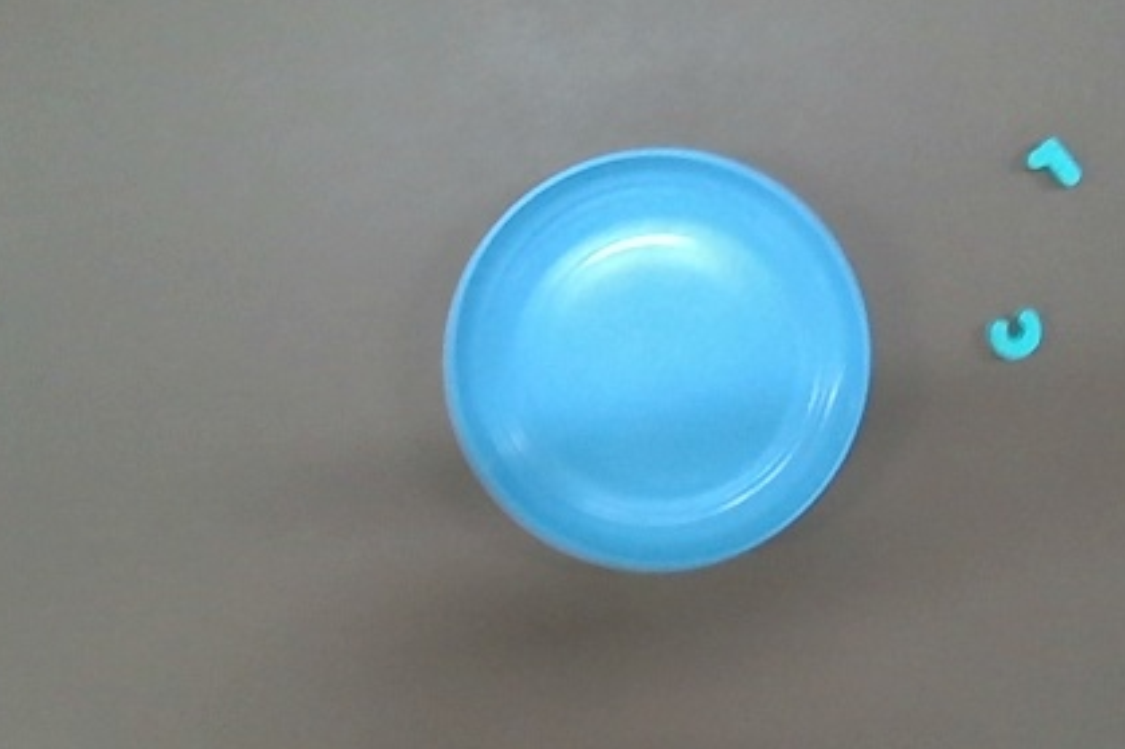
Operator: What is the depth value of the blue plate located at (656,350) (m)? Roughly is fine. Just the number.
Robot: 0.50
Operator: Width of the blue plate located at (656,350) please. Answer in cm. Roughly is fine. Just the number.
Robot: 20
